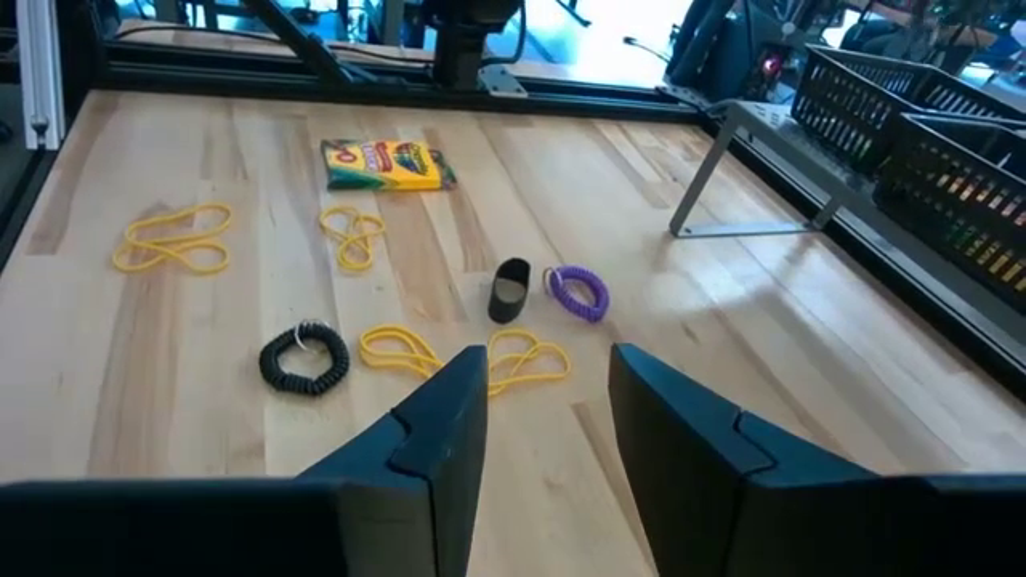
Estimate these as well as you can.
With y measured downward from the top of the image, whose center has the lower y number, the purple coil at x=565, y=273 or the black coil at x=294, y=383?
the purple coil
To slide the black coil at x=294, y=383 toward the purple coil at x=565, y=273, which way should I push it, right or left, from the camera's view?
right
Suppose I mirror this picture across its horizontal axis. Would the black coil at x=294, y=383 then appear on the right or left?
left
